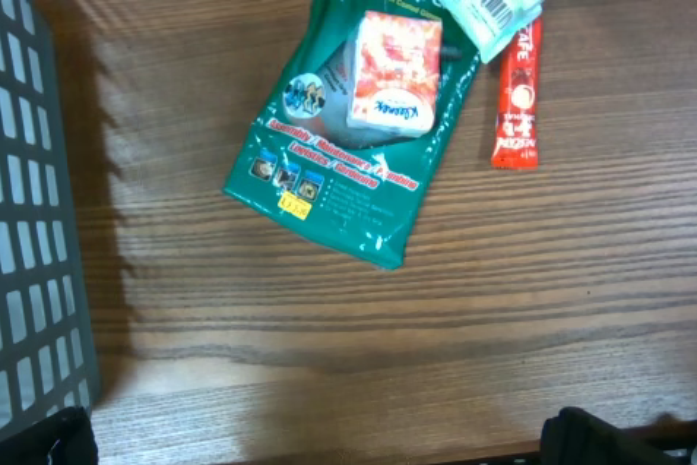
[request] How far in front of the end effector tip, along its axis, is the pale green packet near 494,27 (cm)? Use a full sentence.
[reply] Along the gripper's pointing direction, the pale green packet near 494,27 lies ahead of the fingertips by 27.9cm.
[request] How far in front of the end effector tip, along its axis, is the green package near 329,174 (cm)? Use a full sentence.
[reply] Along the gripper's pointing direction, the green package near 329,174 lies ahead of the fingertips by 25.5cm.
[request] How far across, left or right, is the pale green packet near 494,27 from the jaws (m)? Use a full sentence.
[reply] Lining my fingers up with the pale green packet near 494,27 takes a sideways move of 0.112m to the right.
